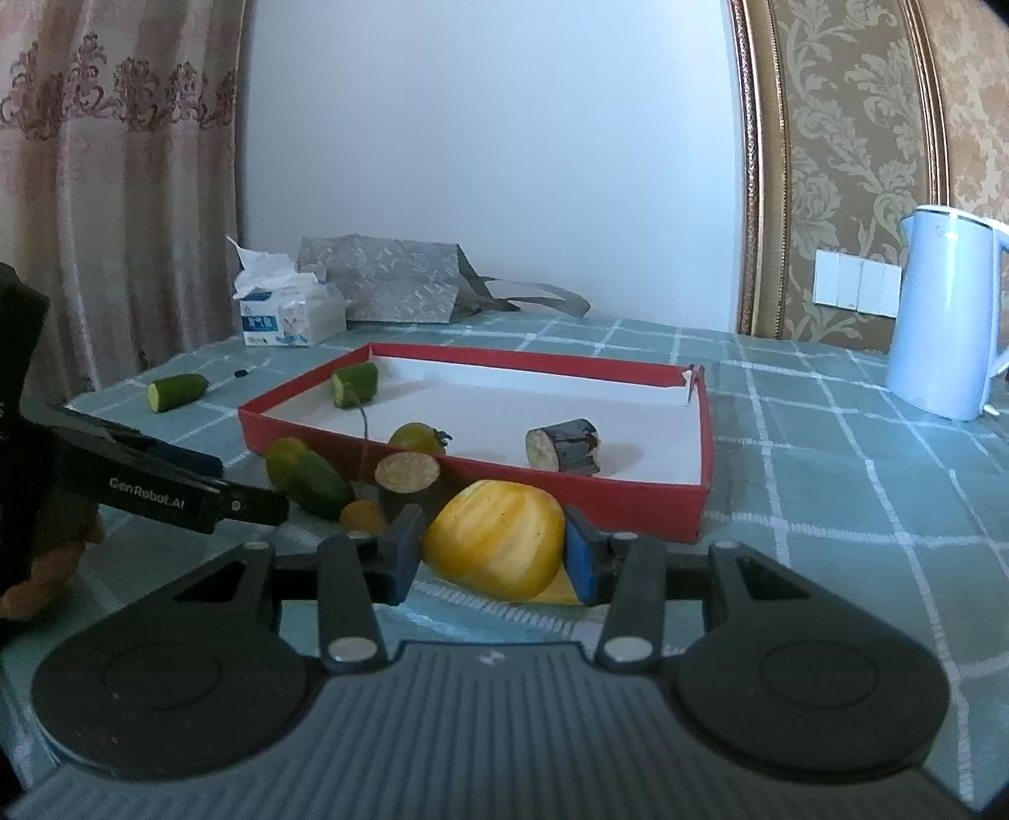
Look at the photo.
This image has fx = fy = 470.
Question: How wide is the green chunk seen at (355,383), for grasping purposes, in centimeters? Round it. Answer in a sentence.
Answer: The physical width of the green chunk seen at (355,383) comes out to 4 cm.

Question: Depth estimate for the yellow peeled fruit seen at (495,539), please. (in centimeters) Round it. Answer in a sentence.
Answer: Relative to the camera, the yellow peeled fruit seen at (495,539) sits at a depth of 12 cm.

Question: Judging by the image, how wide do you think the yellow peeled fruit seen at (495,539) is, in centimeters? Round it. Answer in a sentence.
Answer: For the yellow peeled fruit seen at (495,539), the width is 4 cm.

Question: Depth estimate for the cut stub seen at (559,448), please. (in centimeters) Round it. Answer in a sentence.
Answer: The cut stub seen at (559,448) sits 27 cm from the camera.

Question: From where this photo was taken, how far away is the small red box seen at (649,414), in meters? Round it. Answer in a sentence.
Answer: In this image, the depth of the small red box seen at (649,414) is roughly 0.36 m.

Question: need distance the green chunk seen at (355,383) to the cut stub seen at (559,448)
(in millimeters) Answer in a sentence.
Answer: As the crow flies, the green chunk seen at (355,383) to the cut stub seen at (559,448) is 193 mm.

